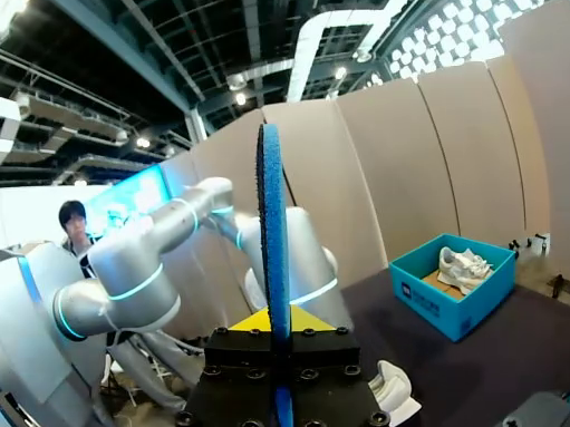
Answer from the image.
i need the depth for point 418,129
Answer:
approx. 5.7 feet
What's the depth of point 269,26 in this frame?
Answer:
approx. 12.0 feet
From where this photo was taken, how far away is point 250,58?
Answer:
approx. 15.2 feet
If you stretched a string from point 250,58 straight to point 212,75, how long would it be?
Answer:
approx. 3.5 feet
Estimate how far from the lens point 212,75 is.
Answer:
approx. 16.2 feet
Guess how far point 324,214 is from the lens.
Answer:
approx. 5.9 feet
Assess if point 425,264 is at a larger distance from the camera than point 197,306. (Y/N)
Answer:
N
